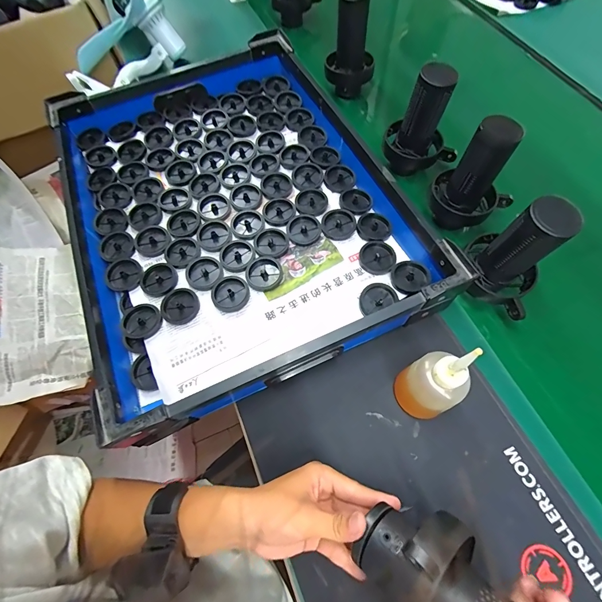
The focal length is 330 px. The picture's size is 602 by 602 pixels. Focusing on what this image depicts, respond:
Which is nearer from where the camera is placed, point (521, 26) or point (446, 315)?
point (446, 315)

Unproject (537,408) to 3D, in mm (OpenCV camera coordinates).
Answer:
(347, 158, 483)

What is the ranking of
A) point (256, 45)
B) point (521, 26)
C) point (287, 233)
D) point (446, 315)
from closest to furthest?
point (446, 315), point (287, 233), point (256, 45), point (521, 26)

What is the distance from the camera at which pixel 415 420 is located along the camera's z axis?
0.405m

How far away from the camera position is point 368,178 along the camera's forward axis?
53.9 cm

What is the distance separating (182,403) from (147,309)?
178 millimetres

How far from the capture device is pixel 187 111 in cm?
65.2

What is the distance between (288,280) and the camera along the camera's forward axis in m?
0.479

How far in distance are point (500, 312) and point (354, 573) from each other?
380 mm

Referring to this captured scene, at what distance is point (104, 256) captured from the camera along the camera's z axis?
502 mm

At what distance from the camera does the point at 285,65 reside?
653 mm

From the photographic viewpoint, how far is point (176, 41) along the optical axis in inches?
29.10

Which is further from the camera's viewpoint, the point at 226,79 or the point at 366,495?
the point at 226,79

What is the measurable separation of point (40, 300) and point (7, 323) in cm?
8.7

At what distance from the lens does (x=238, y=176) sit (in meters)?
0.577

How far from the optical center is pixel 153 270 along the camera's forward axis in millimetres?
497

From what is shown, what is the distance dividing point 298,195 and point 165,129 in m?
0.302

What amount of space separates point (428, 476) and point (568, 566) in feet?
0.510

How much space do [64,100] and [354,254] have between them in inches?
23.22

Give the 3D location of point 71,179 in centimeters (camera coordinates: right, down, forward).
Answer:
(-40.0, -21.3, 57.4)

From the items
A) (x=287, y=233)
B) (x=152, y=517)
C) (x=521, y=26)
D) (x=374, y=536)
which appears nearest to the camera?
(x=374, y=536)

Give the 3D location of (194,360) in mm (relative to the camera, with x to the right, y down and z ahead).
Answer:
(-141, 79, 433)
